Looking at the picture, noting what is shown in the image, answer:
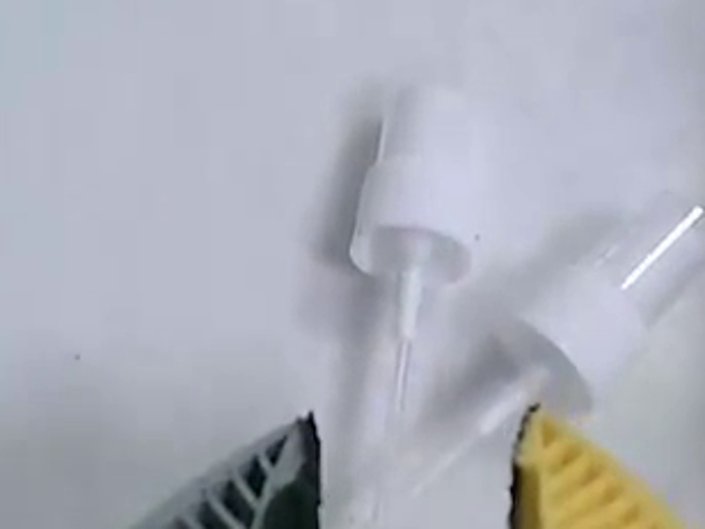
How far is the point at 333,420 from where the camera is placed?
0.205 m

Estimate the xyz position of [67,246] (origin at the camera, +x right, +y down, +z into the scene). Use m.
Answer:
(-0.061, -0.004, 0.227)

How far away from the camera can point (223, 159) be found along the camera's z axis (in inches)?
9.05

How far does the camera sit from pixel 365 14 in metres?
0.242

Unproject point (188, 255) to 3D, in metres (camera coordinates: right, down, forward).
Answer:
(-0.035, -0.002, 0.222)

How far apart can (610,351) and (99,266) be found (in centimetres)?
11.0

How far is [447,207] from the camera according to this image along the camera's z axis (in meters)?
0.202

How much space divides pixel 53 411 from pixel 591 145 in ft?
0.411

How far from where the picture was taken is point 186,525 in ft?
0.361

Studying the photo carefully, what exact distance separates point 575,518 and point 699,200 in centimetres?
11.8

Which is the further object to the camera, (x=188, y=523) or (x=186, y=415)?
(x=186, y=415)

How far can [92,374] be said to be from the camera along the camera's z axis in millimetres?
216

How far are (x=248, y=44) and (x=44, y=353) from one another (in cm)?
8.4

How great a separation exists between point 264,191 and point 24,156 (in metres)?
0.057

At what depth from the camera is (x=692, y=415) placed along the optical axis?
194mm

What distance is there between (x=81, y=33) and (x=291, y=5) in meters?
0.051

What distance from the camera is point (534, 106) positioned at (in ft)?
0.738

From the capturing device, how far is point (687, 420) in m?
0.194

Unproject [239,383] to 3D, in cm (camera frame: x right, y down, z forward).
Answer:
(-2.3, 2.4, 20.8)
